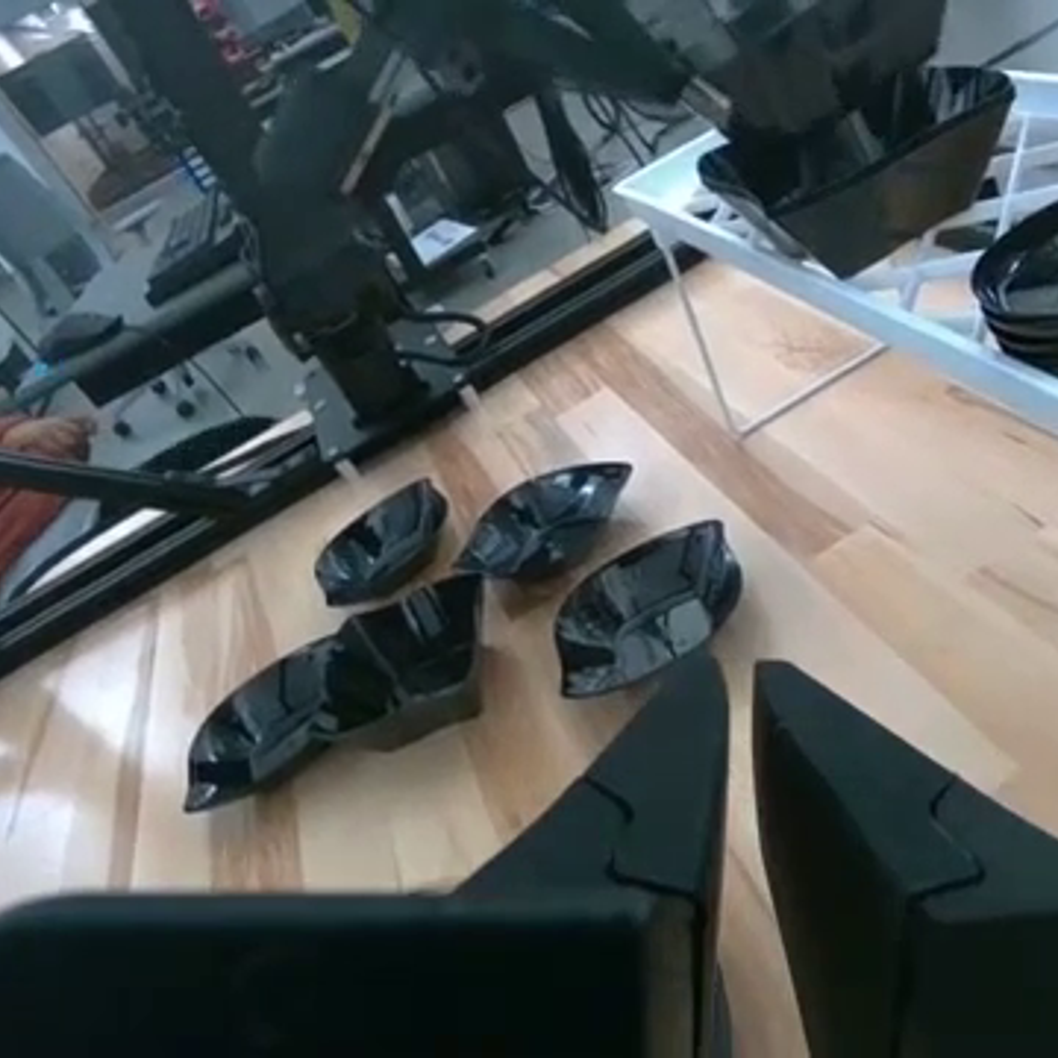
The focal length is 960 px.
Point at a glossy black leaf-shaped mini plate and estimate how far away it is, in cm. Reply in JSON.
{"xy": [650, 606], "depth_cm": 42.7}
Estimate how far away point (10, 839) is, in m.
0.529
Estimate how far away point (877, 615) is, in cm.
38.5
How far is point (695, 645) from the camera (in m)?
0.405
